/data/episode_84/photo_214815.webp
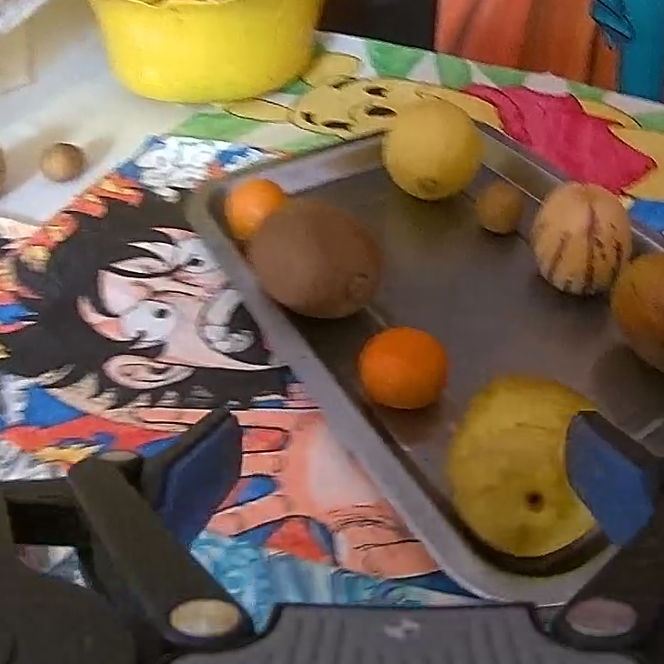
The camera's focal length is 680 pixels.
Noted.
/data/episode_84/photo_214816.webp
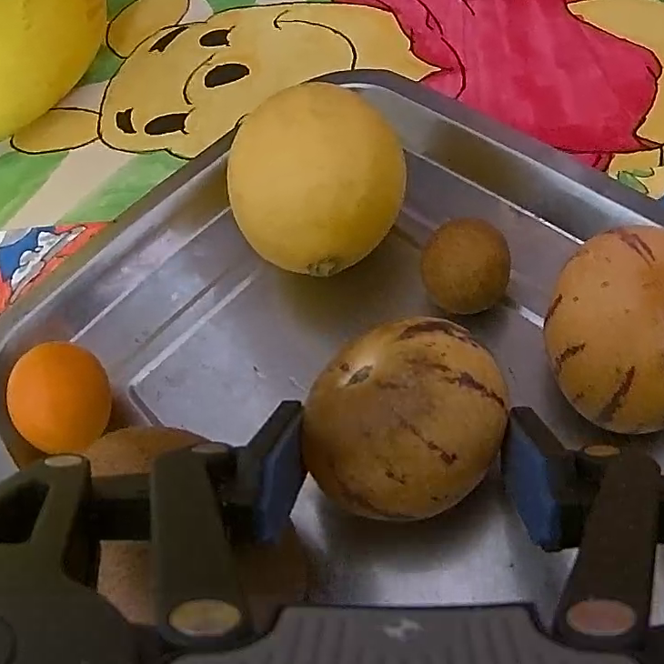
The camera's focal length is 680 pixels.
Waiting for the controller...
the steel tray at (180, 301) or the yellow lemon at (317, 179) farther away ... steel tray
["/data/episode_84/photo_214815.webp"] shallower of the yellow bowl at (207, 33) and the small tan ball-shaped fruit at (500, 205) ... small tan ball-shaped fruit
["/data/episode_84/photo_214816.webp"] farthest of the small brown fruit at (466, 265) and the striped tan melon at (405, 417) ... small brown fruit
